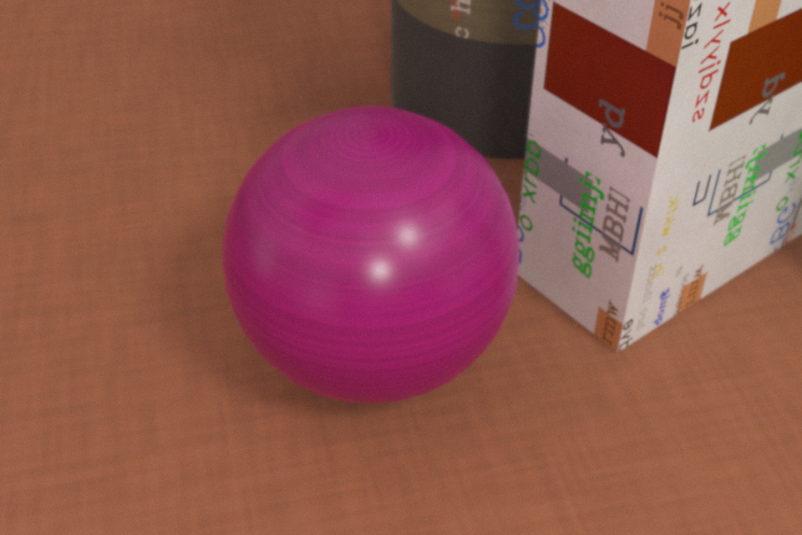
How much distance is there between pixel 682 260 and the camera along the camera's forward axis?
251 millimetres

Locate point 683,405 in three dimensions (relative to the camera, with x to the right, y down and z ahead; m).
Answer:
(0.067, 0.033, 0.244)

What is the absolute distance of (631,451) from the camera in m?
0.234

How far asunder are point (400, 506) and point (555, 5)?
0.113 m

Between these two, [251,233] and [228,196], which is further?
[228,196]

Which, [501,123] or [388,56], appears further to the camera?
[388,56]

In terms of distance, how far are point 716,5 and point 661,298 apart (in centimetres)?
8.1

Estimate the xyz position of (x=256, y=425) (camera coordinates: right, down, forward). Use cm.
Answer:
(-3.4, 3.7, 23.9)

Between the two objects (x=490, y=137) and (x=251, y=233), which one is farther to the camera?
(x=490, y=137)

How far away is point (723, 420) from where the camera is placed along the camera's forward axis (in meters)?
0.241

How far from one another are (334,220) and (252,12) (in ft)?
0.687

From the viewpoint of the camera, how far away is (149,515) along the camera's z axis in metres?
0.221

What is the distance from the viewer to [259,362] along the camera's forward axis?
0.254 metres

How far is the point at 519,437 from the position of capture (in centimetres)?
23.7

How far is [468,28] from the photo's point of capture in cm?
29.1

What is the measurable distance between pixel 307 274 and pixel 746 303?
129mm

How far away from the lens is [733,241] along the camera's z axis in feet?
0.864
